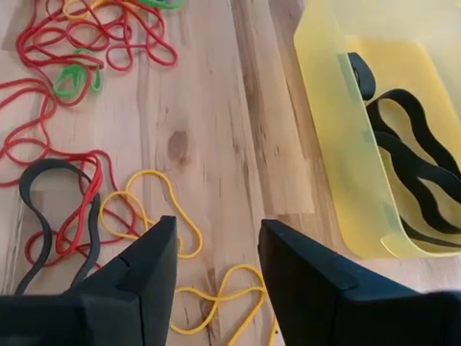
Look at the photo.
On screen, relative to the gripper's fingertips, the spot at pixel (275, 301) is lower.
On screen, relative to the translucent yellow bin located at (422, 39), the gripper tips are lower.
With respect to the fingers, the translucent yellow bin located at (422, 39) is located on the right.
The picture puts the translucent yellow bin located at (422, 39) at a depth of 0.349 m.
